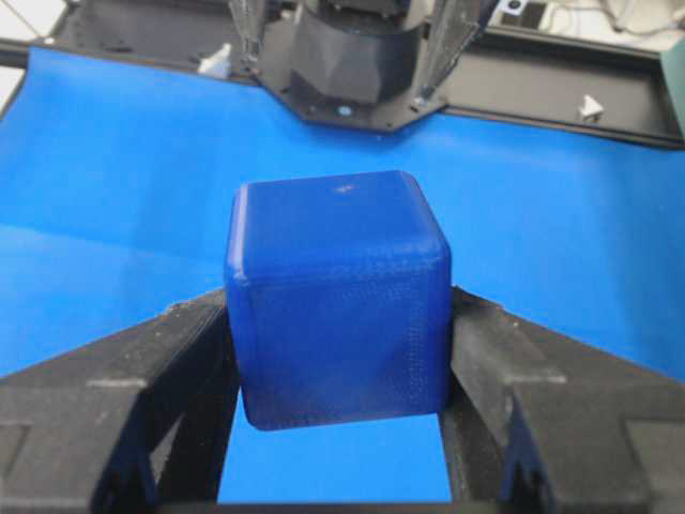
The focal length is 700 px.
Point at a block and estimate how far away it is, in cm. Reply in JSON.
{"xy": [337, 310], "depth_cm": 12.1}
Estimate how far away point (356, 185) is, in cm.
14.0
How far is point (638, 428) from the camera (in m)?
0.08
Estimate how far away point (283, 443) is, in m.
0.45
